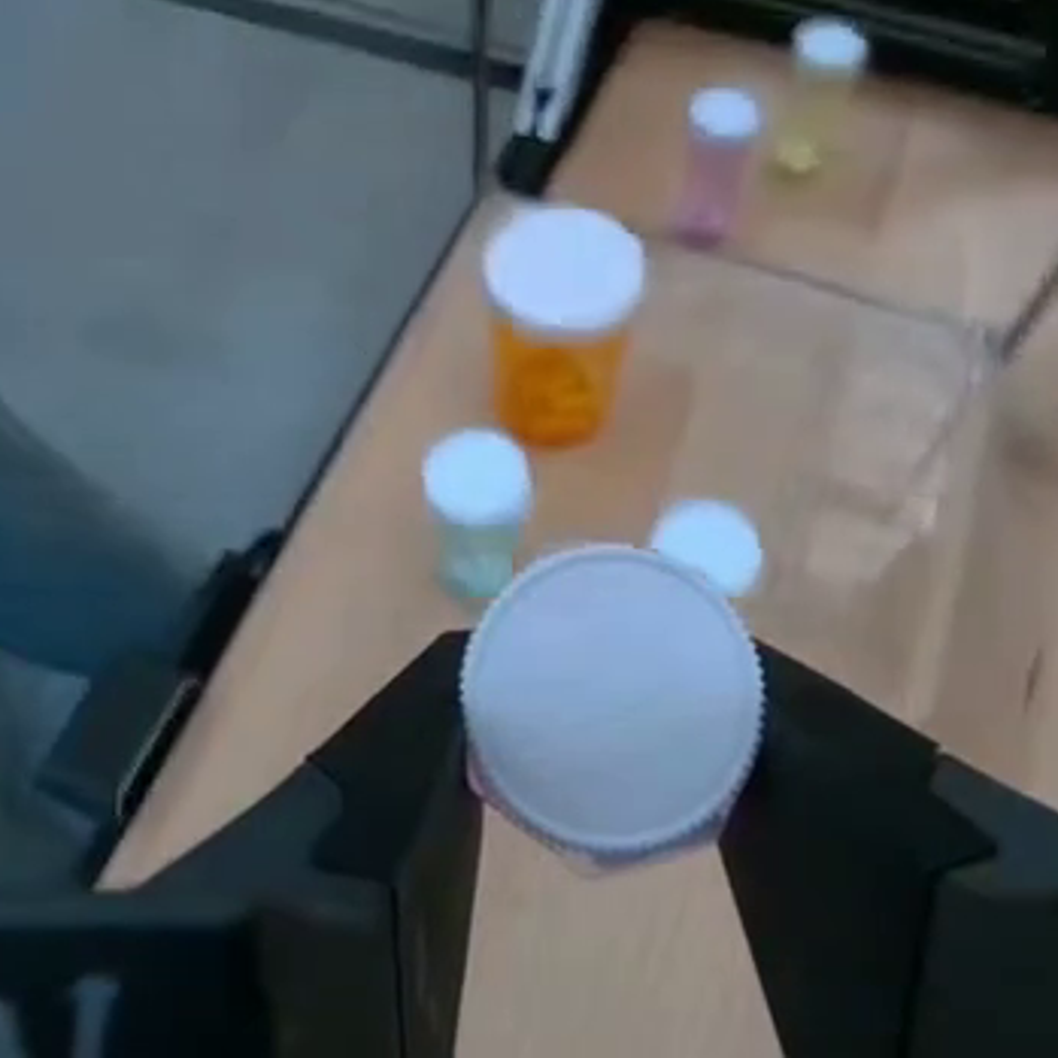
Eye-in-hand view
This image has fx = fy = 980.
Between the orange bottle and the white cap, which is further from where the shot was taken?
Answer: The orange bottle
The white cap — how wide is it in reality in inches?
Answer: Approximately 1 inch
